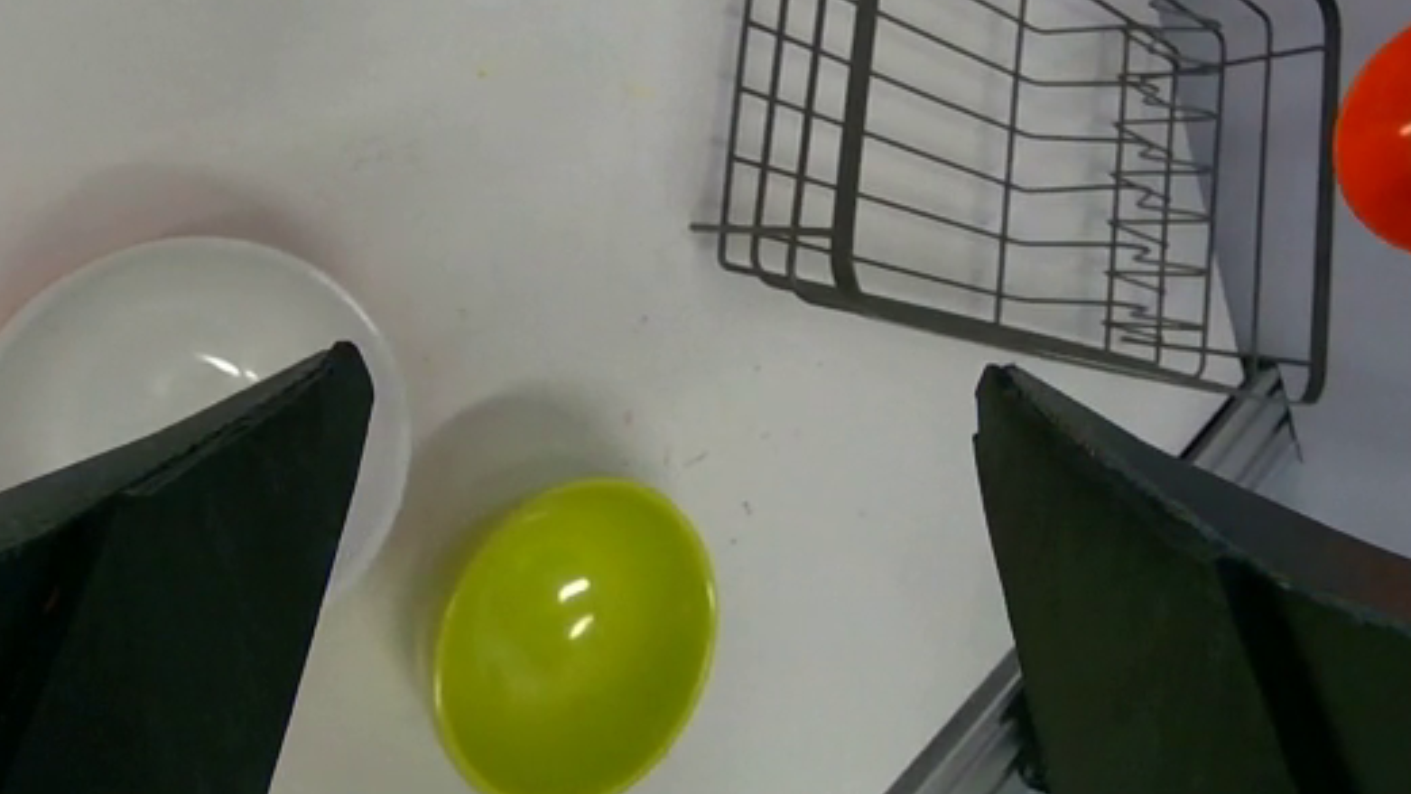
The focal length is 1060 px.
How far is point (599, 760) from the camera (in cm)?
37.3
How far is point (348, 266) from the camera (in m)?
0.365
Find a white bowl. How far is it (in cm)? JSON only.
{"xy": [163, 329], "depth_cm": 32.7}
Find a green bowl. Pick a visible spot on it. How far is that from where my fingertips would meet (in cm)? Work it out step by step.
Where the fingertips would meet: at (668, 382), depth ≈ 14.9 cm
Green bowl: at (572, 649), depth ≈ 39.9 cm
Ahead = object depth - fingertip depth = 39.9 - 14.9 = 25.0 cm
Right of the fingertips ≈ -4.6 cm
Down from the fingertips ≈ 13.1 cm
Straight-line distance = √(ahead² + right² + down²) = √(25.0² + (-4.6)² + 13.1²) = 28.6 cm
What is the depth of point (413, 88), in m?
0.381
